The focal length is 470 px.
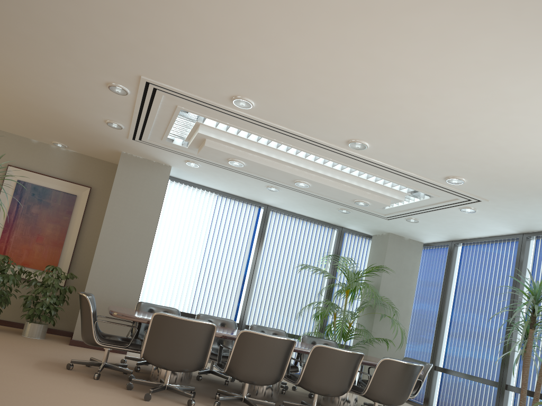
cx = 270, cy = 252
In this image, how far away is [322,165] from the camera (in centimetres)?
598

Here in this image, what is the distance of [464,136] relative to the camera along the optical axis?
435 cm

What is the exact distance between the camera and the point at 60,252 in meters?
7.71

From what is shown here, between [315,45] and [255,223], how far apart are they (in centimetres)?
551

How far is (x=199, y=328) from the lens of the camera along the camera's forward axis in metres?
4.56

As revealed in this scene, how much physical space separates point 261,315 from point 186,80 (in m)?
5.19

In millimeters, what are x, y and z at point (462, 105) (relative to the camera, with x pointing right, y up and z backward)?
(1569, 1208, -3827)

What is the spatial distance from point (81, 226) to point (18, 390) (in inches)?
175

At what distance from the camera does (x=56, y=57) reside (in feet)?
14.9

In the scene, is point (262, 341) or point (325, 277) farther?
point (325, 277)

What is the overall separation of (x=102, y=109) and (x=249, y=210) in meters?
3.64

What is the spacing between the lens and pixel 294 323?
29.5 feet

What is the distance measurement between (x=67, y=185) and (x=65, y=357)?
3243 mm

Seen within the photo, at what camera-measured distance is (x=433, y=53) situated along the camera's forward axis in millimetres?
3235

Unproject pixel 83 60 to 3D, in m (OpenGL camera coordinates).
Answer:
(-1.79, 1.84, -4.46)

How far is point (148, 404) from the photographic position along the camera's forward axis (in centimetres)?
435

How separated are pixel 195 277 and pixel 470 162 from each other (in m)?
5.05

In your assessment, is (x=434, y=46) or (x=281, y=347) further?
(x=281, y=347)

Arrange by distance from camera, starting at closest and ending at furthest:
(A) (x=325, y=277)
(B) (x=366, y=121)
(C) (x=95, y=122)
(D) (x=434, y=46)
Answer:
1. (D) (x=434, y=46)
2. (B) (x=366, y=121)
3. (C) (x=95, y=122)
4. (A) (x=325, y=277)

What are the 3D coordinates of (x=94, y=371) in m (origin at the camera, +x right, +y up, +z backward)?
(-2.01, -1.36, -5.33)

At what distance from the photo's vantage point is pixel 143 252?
24.0 feet

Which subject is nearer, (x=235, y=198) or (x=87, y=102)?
(x=87, y=102)

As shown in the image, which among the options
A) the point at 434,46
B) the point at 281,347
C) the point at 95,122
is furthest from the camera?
the point at 95,122
